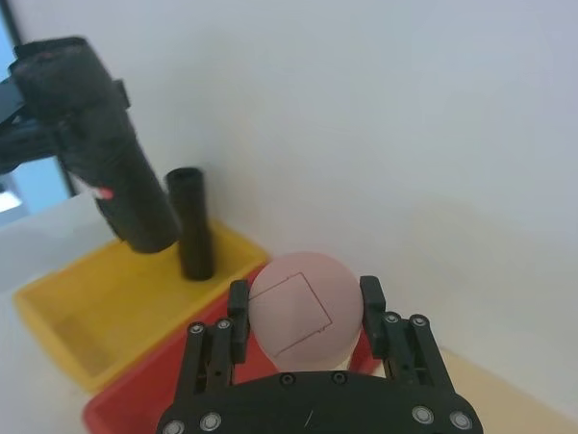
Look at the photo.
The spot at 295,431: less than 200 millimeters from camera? yes
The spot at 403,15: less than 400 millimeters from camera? yes
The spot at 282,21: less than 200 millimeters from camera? no
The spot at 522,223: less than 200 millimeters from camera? no
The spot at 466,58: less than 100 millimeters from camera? no
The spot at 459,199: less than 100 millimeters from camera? no
